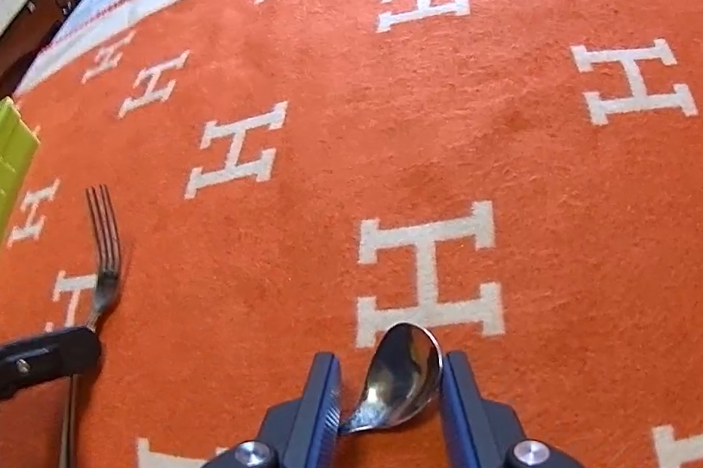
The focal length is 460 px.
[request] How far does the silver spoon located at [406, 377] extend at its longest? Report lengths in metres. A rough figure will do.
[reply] Maybe 0.03 m.
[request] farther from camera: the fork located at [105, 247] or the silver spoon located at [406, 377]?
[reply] I'd go with the fork.
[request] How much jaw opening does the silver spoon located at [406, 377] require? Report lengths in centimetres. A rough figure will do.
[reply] Best guess: 2 cm.
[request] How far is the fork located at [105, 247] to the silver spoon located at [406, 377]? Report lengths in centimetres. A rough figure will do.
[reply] Roughly 16 cm.
